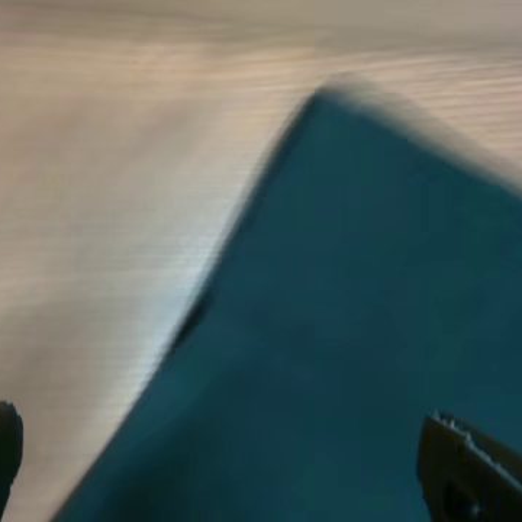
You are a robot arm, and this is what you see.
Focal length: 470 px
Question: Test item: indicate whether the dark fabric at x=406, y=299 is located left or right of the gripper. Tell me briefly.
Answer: From what I can see, right.

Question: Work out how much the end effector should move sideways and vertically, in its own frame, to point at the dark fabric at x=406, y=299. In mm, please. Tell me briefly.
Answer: It's 106 millimeters right and 66 millimeters down.

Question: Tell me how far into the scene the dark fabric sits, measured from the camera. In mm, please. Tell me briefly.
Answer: Estimated at 270 millimeters.

